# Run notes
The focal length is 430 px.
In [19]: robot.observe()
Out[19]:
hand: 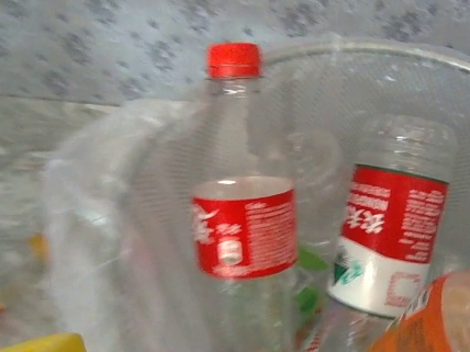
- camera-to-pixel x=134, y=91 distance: 63 centimeters
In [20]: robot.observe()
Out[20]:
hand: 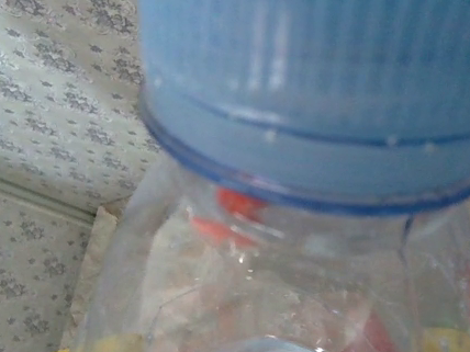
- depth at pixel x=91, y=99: 58 centimeters
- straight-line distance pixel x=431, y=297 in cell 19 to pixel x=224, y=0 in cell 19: 42 centimeters
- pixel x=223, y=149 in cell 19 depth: 25 centimeters
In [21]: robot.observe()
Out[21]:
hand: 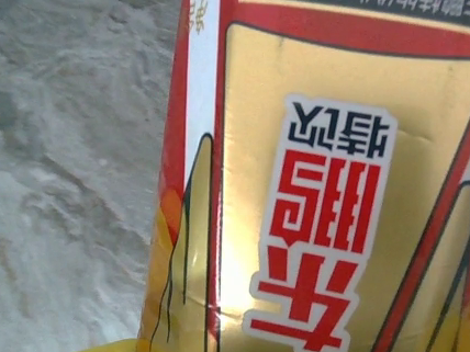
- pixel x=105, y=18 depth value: 73 centimeters
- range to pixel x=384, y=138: 5 centimeters
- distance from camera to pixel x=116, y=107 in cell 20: 59 centimeters
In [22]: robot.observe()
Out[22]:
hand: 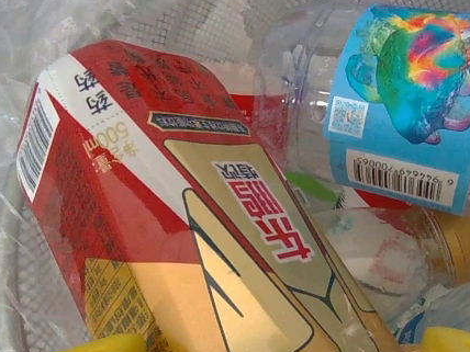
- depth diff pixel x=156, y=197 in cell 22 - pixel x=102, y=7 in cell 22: -7 centimeters
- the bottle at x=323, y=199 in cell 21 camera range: 6 centimeters
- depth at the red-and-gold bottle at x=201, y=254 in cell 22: 9 centimeters
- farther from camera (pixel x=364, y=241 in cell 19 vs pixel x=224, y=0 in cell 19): pixel x=224, y=0 in cell 19
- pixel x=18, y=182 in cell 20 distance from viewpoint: 88 centimeters
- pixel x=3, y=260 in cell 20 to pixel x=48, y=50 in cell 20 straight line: 51 centimeters
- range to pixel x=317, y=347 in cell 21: 6 centimeters
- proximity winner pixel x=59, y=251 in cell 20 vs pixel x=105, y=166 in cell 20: pixel x=105, y=166 in cell 20
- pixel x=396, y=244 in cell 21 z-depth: 5 centimeters
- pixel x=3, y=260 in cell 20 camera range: 85 centimeters
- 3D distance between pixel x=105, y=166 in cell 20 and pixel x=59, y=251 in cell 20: 28 centimeters
